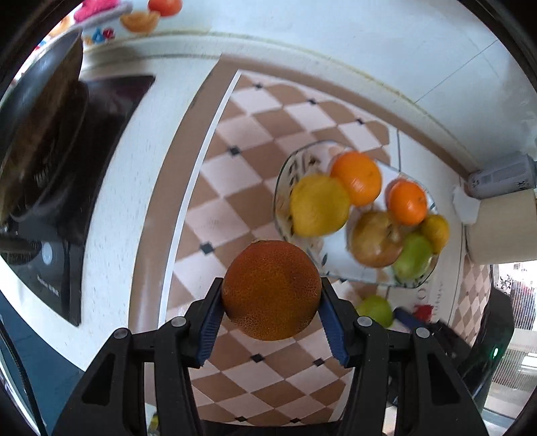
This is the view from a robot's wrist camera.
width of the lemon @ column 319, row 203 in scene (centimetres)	5.9
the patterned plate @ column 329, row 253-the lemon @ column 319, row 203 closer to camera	lemon
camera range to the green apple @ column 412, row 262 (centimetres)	20.2
